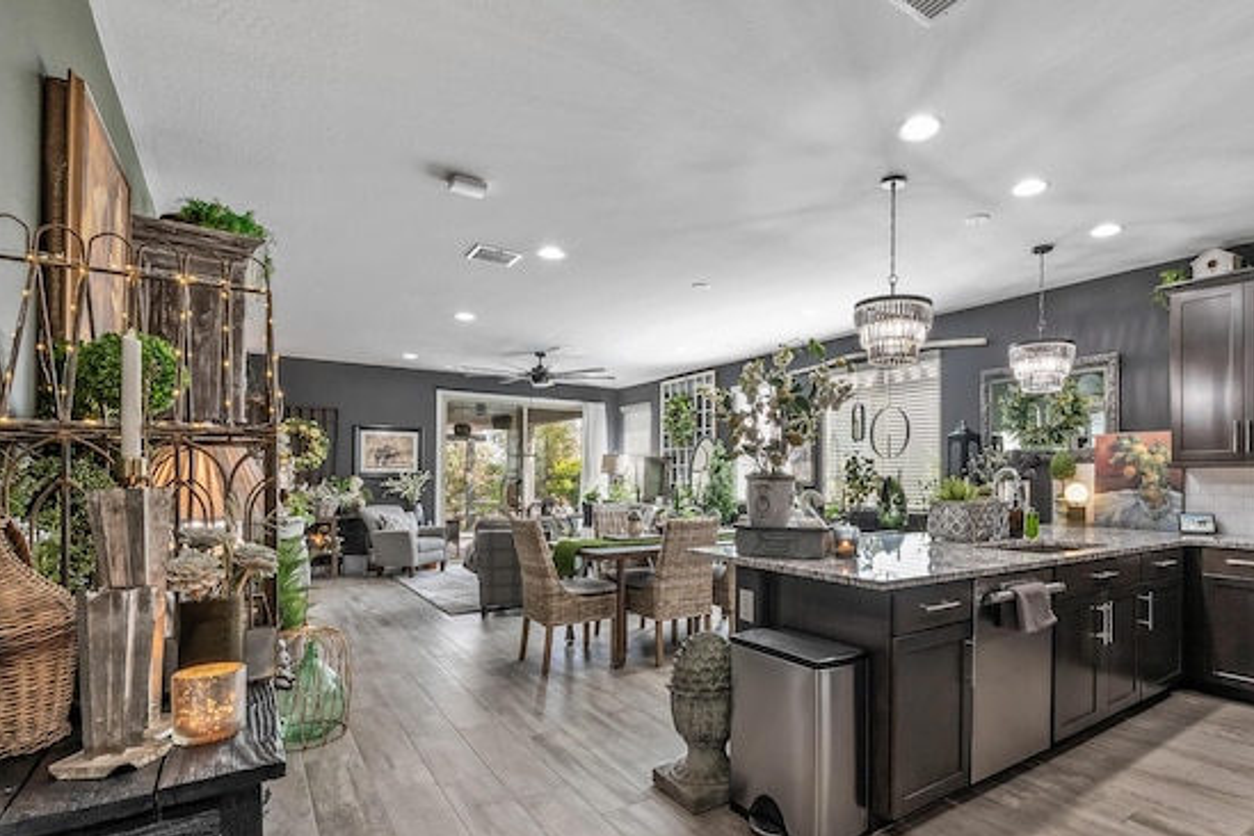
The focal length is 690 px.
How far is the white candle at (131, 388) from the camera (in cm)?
114.1
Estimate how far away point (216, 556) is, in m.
1.488
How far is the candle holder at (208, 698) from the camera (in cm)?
108.6
